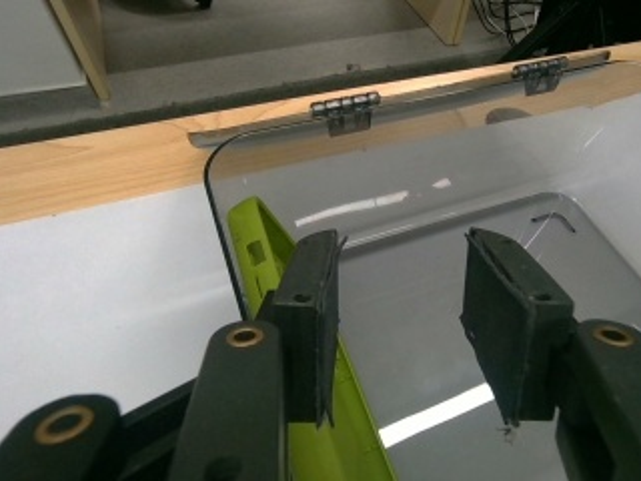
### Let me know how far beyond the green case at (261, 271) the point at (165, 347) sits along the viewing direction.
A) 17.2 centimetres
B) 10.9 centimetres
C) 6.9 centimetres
C

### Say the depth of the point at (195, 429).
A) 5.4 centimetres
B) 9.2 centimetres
A

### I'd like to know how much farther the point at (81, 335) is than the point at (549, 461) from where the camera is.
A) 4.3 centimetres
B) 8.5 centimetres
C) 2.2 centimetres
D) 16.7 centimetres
A

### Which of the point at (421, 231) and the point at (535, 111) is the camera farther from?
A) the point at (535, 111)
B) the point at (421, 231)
B

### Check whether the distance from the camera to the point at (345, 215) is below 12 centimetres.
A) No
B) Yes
A

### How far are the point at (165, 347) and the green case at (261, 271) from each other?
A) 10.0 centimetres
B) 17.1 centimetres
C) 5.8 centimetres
A

